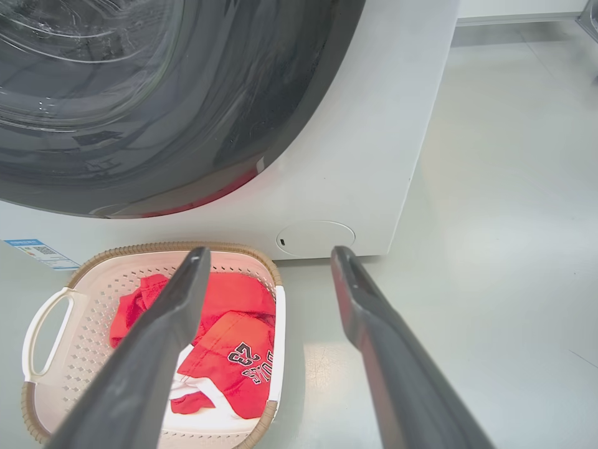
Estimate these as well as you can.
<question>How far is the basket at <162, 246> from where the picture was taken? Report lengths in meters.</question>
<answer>0.393m</answer>
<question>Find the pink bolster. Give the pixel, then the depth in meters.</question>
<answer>I can't find the pink bolster in this picture.</answer>
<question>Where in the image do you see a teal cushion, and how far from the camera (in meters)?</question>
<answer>I can't tell, because I don't see any teal cushion.</answer>
